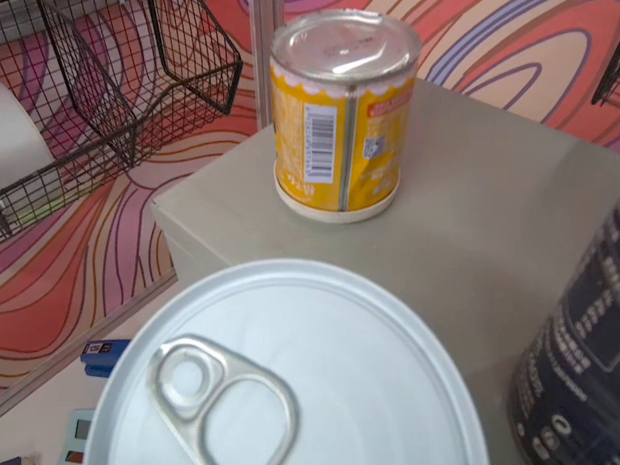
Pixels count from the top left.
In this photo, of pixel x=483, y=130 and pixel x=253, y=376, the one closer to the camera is pixel x=253, y=376.
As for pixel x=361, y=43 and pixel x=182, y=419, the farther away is pixel x=361, y=43.
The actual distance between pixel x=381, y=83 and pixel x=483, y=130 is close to 0.136 m.
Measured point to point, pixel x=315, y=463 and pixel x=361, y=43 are 0.164 m apart.
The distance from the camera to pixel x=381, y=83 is 0.176 m.
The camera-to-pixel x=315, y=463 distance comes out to 0.080 m.
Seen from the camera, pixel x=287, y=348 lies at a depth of 0.089 m.
